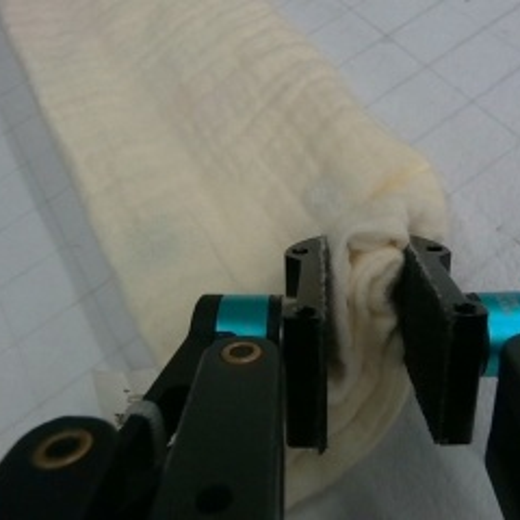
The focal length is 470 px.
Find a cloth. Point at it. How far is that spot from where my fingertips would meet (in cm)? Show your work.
Where the fingertips would meet: pixel (350, 287), depth ~ 11.2 cm
Cloth: pixel (189, 139), depth ~ 14.0 cm
Ahead = object depth - fingertip depth = 14.0 - 11.2 = 2.8 cm
Right of the fingertips ~ -4.6 cm
Down from the fingertips ~ -4.2 cm
Total distance = sqrt(ahead**2 + right**2 + down**2) = sqrt(2.8**2 + (-4.6)**2 + (-4.2)**2) = 6.8 cm
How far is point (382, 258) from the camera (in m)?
0.096
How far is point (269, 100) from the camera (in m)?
0.137
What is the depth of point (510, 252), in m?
0.113
